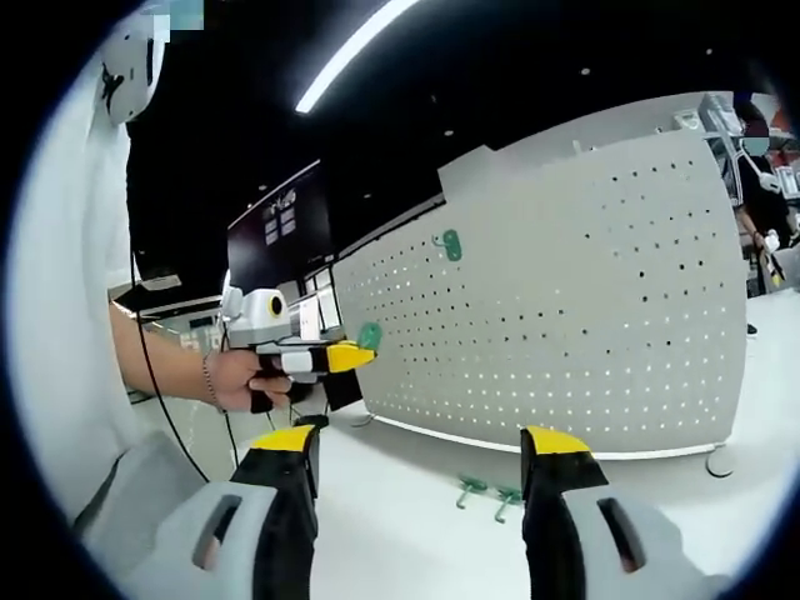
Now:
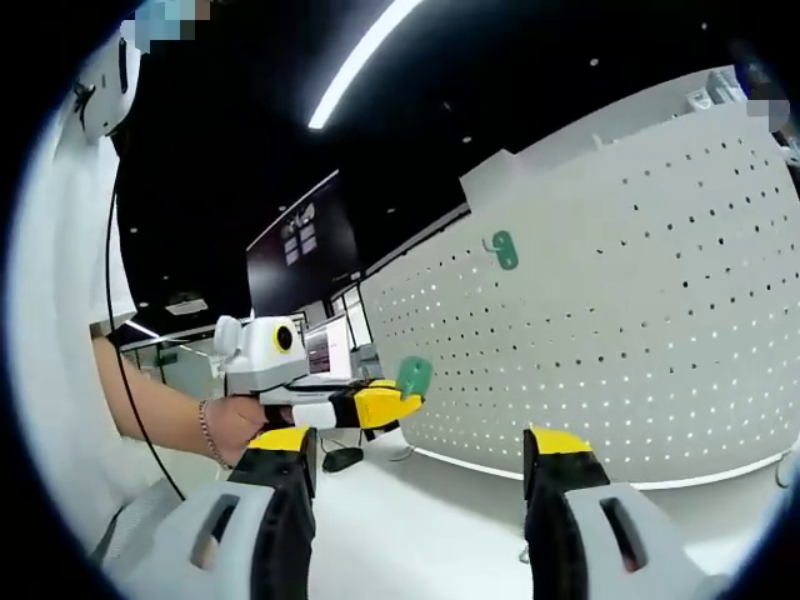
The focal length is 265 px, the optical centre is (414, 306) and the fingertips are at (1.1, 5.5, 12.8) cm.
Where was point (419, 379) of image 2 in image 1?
[373, 338]
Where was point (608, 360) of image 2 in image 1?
[552, 338]
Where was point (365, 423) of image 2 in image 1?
[333, 367]
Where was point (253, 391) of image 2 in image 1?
[251, 345]
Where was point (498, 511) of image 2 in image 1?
[448, 469]
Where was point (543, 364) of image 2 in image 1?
[492, 339]
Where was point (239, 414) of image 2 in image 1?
[237, 363]
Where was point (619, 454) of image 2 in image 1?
[562, 423]
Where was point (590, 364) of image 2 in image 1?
[535, 340]
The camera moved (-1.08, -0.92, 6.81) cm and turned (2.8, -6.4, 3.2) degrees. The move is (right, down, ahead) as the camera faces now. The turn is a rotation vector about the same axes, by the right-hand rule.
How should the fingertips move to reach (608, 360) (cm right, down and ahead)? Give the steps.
Same point in image 1: (552, 338)
Lens distortion: too large to triangulate
Depth ≈ 20.8 cm
Right of the camera ≈ 19.2 cm
Down from the camera ≈ 5.3 cm
From the fingertips = (right, down, depth) - fingertips = (19.2, 5.3, 20.8) - (1.1, 5.5, 12.8) = (18.1, -0.2, 8.0) cm
Would the fingertips close on that exact spot? no
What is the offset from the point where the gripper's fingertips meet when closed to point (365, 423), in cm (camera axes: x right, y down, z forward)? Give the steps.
Same point in image 1: (333, 367)
Lens distortion: too large to triangulate
Depth ≈ 16.3 cm
Right of the camera ≈ -3.3 cm
Down from the camera ≈ 7.8 cm
From the fingertips = (right, down, depth) - fingertips = (-3.3, 7.8, 16.3) - (1.1, 5.5, 12.8) = (-4.4, 2.3, 3.5) cm
Would the fingertips close on that exact spot? no
